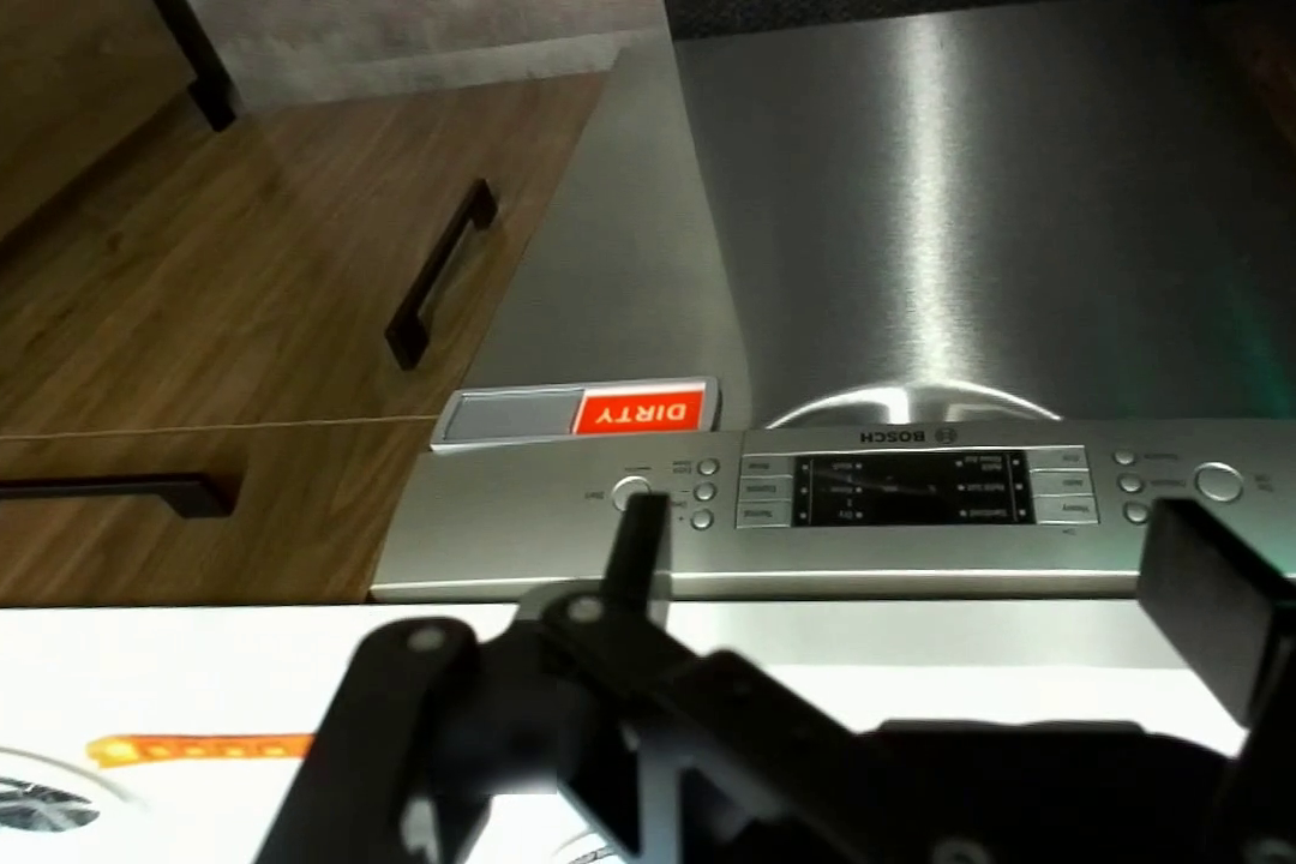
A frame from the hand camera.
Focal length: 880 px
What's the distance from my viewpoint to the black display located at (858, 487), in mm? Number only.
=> 458
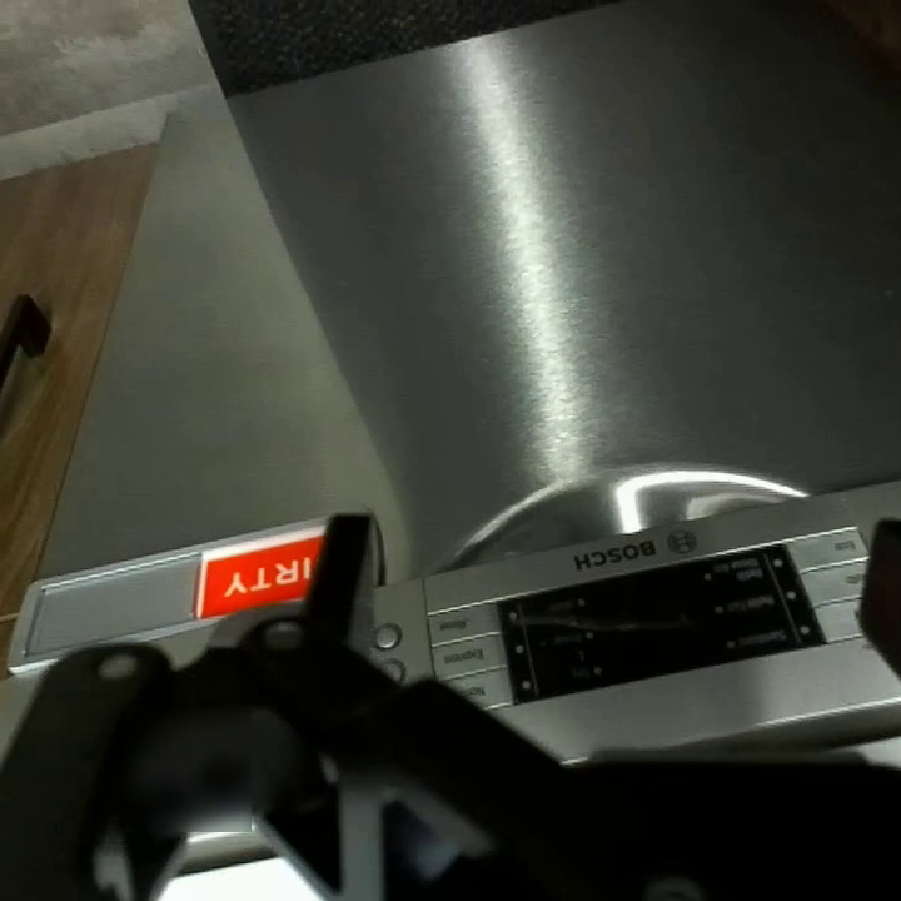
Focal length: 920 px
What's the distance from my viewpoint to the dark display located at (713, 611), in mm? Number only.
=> 362
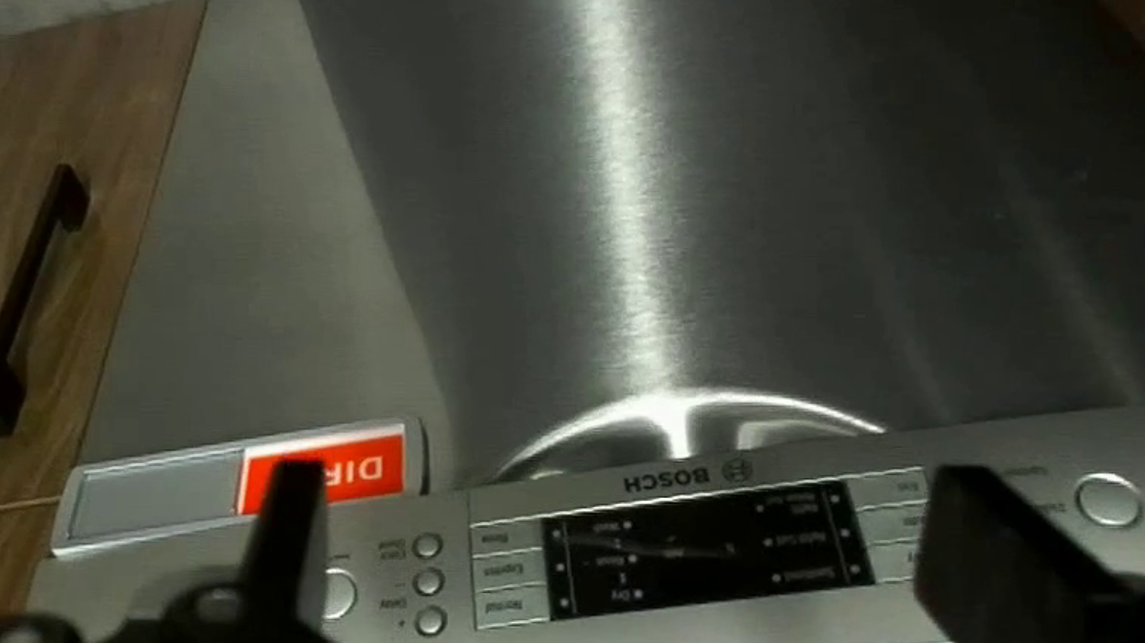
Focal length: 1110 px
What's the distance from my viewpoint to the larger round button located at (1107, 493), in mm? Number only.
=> 412
